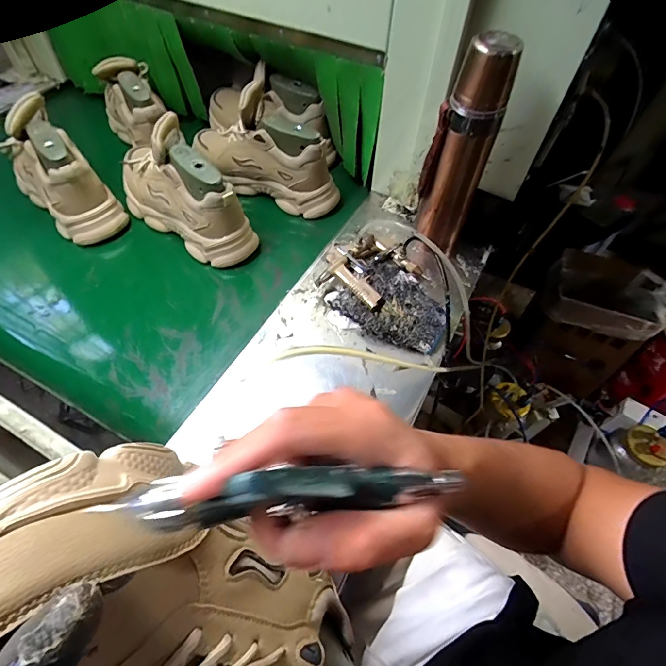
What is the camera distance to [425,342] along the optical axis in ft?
1.683

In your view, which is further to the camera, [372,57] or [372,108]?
[372,108]

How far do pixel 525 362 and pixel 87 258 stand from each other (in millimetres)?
1188

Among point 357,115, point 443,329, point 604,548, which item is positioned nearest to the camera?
point 604,548

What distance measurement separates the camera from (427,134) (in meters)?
0.562

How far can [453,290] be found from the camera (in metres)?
0.568

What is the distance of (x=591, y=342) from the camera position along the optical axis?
1.046m

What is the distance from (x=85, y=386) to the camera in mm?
525

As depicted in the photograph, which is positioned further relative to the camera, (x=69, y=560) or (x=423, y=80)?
(x=423, y=80)

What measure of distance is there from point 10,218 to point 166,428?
53.5cm

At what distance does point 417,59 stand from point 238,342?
1.476ft

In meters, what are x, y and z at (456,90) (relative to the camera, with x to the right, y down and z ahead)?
(0.143, -0.283, 0.453)

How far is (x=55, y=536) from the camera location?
14.5cm

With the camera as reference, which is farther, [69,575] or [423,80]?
[423,80]

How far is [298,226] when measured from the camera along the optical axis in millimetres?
716

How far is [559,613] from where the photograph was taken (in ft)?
1.754

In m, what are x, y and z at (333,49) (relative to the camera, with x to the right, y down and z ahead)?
(0.001, -0.426, 0.585)

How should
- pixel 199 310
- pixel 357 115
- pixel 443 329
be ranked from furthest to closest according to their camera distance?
pixel 357 115
pixel 199 310
pixel 443 329

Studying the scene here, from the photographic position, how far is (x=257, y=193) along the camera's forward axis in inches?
28.89

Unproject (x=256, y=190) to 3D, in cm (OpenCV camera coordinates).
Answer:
(-14.2, -26.6, 72.4)

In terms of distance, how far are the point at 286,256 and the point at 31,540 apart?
55.1 centimetres

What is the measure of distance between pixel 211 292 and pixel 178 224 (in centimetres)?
12.9

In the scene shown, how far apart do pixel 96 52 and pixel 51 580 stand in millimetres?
1009
